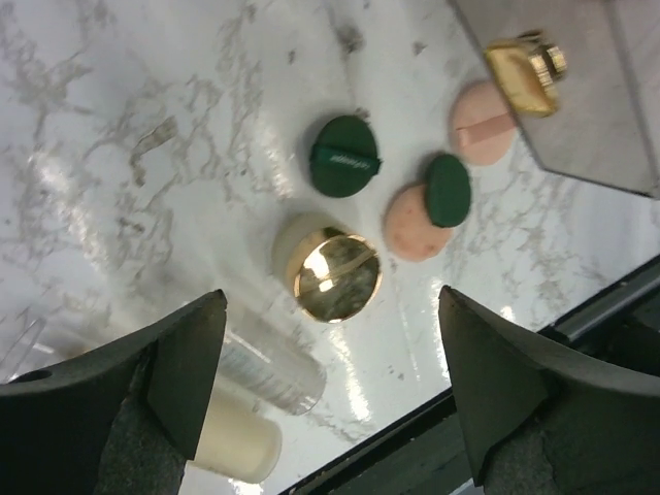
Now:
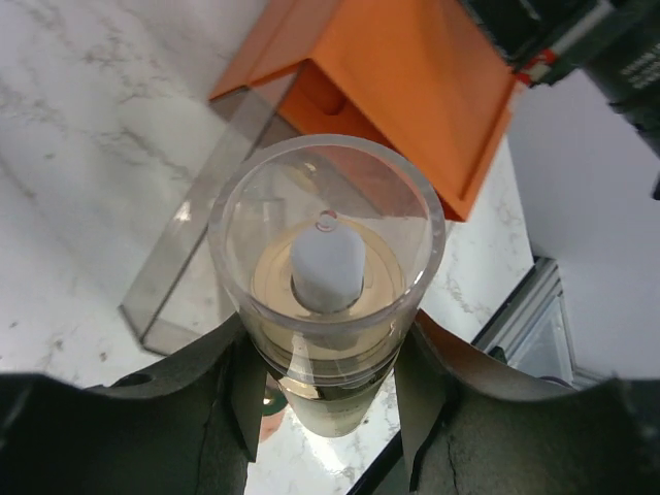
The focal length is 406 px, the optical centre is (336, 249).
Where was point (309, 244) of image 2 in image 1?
moved
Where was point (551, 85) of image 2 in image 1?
moved
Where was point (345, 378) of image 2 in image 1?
moved
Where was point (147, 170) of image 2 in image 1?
out of view
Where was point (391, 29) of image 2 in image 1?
out of view
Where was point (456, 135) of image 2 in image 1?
out of view
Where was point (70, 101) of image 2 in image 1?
out of view
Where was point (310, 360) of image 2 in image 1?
moved
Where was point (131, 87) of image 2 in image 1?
out of view
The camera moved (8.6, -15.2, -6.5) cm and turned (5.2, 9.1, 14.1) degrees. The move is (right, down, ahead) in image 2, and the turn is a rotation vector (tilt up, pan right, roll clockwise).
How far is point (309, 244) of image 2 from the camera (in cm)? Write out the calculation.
In image 1: it moved, so can't triangulate
Depth by eye ≈ 8.3 cm
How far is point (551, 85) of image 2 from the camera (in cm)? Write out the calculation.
In image 1: it moved, so can't triangulate
Depth by eye ≈ 21.9 cm
